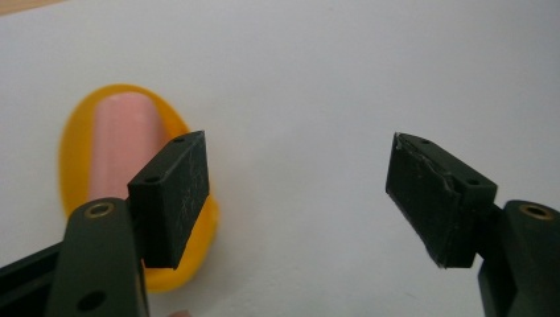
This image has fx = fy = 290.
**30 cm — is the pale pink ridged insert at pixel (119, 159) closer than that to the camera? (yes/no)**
yes

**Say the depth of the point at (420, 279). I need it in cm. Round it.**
19 cm

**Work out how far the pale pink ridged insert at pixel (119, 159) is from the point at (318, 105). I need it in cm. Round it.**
17 cm

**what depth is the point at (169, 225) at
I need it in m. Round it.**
0.08 m

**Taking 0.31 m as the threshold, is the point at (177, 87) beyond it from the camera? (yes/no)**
no

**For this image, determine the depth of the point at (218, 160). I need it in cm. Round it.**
22 cm

